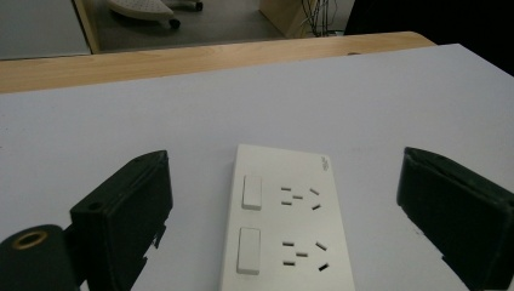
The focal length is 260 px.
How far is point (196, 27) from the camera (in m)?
1.737
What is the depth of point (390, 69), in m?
0.429
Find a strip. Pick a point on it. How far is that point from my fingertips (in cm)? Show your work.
Where the fingertips would meet: at (281, 160), depth ≈ 11.2 cm
Strip: at (285, 232), depth ≈ 18.2 cm
Forward = object depth − fingertip depth = 18.2 − 11.2 = 7.0 cm
Right of the fingertips ≈ 1.0 cm
Down from the fingertips ≈ 5.4 cm
Total distance = √(forward² + right² + down²) = √(7.0² + 1.0² + 5.4²) = 8.9 cm
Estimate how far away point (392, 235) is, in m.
0.222
